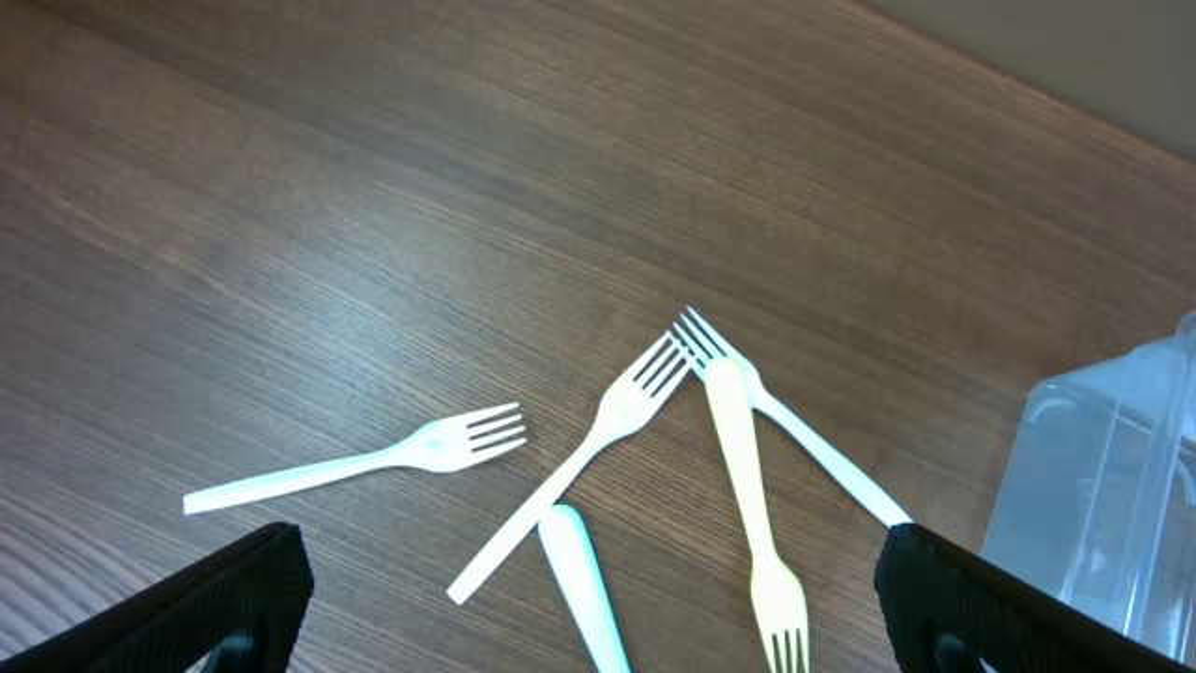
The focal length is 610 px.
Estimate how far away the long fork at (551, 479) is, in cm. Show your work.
Real size ~ 15.6 cm
Opposite edges: (465, 566), (679, 352)
Size in the image = sqrt((679 - 465)**2 + (566 - 352)**2) = 303 px
Depth = focal length * real size / size in the image = 610 * 15.6 / 303 = 31.4 cm
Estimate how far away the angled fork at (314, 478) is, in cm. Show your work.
Real size ~ 16.9 cm
Opposite edges: (184, 511), (524, 426)
Size in the image = sqrt((524 - 184)**2 + (511 - 426)**2) = 350 px
Depth = focal length * real size / size in the image = 610 * 16.9 / 350 = 29.5 cm
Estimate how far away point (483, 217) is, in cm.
35.0
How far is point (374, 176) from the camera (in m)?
0.351
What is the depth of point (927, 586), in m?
0.082
